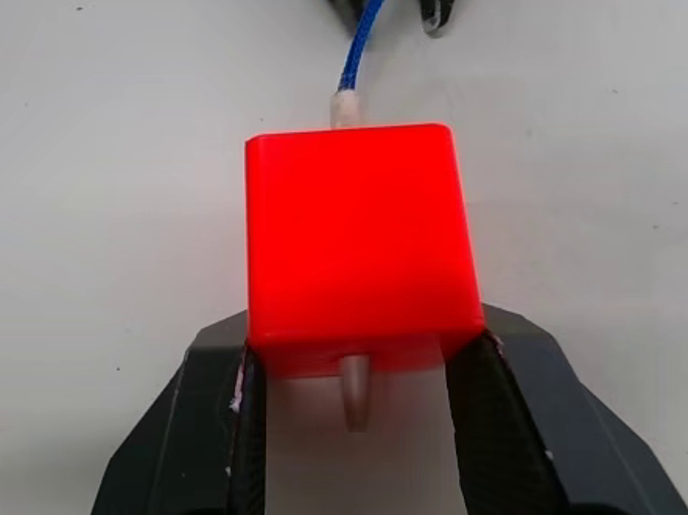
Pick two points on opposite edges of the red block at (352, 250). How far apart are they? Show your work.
Physical span ≈ 2.8 cm
Edges: (248, 258), (471, 243)
Apparent span = sqrt((471 - 248)^2 + (258 - 243)^2) = 224 px
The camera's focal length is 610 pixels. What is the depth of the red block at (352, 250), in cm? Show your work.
Distance from the camera = focal length * physical span / apparent span = 610 * 2.8 / 224 = 7.6 cm
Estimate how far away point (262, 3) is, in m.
0.119
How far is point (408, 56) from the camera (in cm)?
11.3
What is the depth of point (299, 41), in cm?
11.6
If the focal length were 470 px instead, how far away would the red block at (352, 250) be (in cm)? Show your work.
Distance from the camera = focal length * physical span / apparent span = 470 * 2.8 / 224 = 5.9 cm
